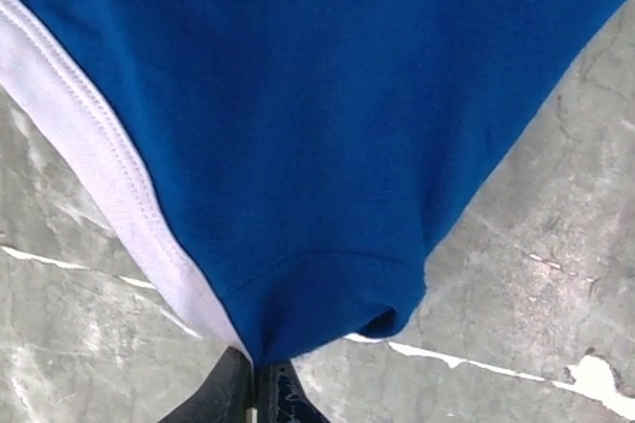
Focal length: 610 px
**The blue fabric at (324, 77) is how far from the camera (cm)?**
15.4 centimetres

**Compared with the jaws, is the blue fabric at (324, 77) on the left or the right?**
right

